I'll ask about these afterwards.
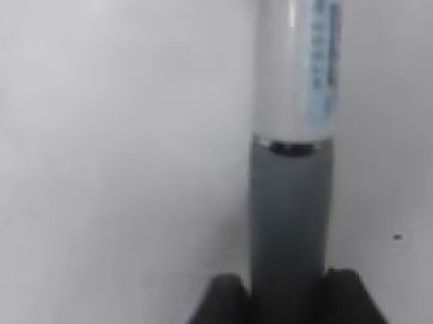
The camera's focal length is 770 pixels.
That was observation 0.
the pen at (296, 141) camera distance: 100mm
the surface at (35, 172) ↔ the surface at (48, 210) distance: 8mm
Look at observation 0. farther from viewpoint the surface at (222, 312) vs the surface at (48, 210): the surface at (48, 210)
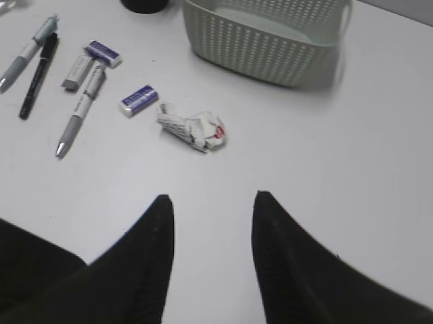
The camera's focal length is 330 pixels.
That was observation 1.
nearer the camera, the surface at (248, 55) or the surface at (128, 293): the surface at (128, 293)
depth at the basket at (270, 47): 400mm
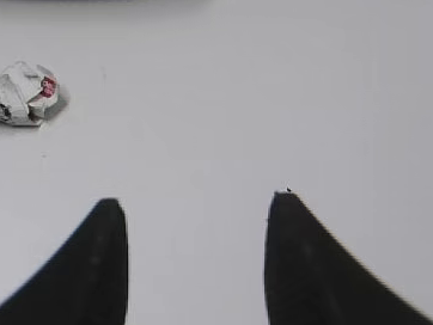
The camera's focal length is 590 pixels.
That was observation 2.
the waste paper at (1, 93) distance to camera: 399mm
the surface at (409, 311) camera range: 82mm
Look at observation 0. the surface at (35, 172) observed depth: 161mm
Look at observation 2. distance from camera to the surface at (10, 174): 392mm
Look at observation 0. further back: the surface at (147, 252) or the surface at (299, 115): the surface at (147, 252)
